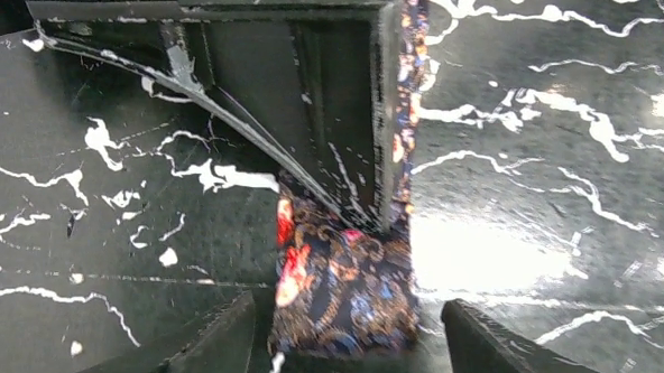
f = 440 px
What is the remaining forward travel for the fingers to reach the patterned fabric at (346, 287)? 0.01 metres
